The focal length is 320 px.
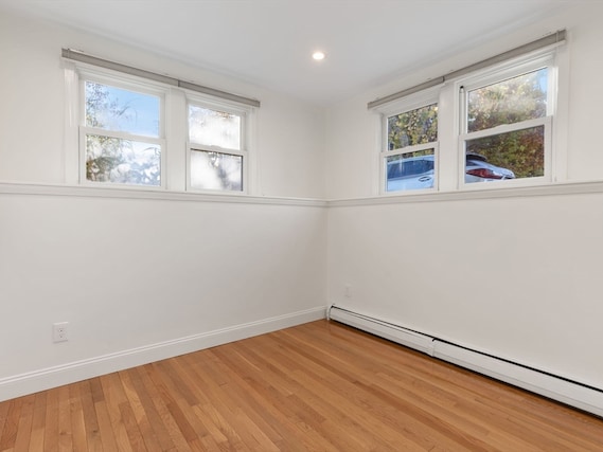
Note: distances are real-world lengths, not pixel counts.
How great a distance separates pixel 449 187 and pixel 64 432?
121 inches

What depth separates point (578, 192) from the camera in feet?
6.33

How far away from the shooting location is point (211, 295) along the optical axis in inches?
109

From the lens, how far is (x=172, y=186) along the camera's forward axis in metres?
2.79

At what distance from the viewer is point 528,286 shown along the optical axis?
2.13 m

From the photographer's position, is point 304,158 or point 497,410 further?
point 304,158

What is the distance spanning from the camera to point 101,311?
2246mm

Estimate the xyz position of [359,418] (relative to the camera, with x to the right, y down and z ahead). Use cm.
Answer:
(32, 106, 175)

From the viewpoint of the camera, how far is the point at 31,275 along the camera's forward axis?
2.01 metres

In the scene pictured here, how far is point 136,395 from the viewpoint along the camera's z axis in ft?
6.44

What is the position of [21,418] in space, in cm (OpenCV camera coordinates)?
(-154, 106, 172)

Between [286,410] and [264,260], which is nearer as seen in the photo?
[286,410]

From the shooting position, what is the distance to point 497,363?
2.19 metres

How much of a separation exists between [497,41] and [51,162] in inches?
135

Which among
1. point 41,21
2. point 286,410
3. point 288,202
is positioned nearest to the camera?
point 286,410

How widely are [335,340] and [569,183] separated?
209 centimetres

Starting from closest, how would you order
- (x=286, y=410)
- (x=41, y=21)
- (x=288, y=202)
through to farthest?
(x=286, y=410) < (x=41, y=21) < (x=288, y=202)

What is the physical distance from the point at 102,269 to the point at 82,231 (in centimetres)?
30

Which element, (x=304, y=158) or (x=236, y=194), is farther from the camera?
(x=304, y=158)

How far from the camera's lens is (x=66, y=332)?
2110 mm

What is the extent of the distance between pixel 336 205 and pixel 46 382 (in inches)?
111

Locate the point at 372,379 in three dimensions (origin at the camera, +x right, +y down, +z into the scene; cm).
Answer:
(49, 105, 219)

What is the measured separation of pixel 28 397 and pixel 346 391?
198cm
